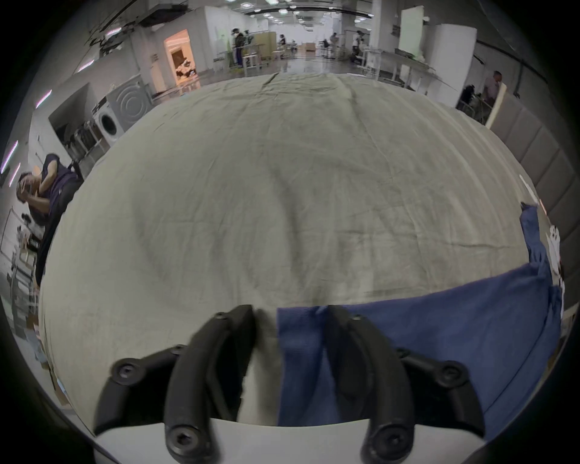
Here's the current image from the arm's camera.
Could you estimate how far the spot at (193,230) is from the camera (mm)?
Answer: 142
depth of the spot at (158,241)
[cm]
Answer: 14
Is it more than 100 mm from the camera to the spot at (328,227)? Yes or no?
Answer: yes
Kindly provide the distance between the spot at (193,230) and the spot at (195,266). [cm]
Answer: 4
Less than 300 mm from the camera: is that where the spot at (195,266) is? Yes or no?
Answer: yes
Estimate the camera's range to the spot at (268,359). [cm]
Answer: 9
